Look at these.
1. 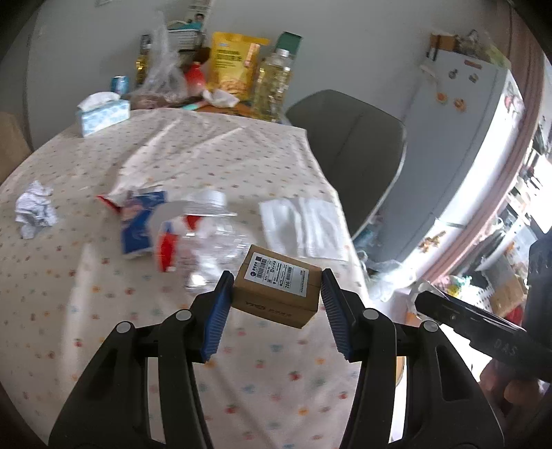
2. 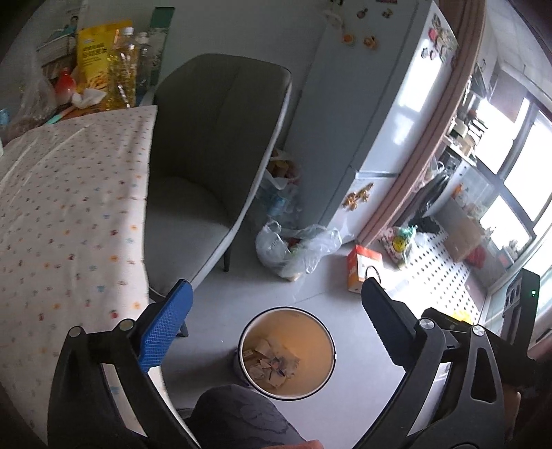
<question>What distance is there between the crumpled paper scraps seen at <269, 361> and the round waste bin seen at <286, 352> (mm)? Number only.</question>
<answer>66</answer>
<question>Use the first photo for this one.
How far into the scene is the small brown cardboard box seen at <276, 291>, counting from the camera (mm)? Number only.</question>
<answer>104</answer>
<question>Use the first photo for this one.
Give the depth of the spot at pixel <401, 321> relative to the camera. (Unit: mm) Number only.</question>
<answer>1002</answer>
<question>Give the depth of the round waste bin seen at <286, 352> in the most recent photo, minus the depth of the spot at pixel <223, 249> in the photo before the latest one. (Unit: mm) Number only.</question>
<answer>426</answer>
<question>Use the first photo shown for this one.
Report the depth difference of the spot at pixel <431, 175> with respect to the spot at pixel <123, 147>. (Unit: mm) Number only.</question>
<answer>513</answer>
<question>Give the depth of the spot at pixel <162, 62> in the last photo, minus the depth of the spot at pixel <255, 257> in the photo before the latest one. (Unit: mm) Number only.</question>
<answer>493</answer>
